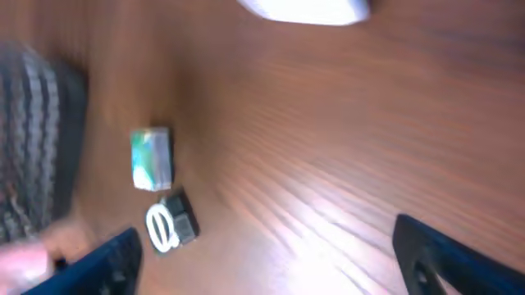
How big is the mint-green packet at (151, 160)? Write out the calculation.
Physical size ~ 7.7 cm
Edges: (150, 129), (153, 190)
Size in pixels = sqrt((153 - 150)**2 + (190 - 129)**2) = 61 px
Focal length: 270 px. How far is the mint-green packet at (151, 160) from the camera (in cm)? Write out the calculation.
Distance = focal length * physical size / size in pixels = 270 * 7.7 / 61 = 34.1 cm
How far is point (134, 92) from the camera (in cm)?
39.1
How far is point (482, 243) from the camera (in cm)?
16.9
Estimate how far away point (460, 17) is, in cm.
16.8
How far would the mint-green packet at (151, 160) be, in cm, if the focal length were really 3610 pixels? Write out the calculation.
Distance = focal length * physical size / size in pixels = 3610 * 7.7 / 61 = 455.7 cm
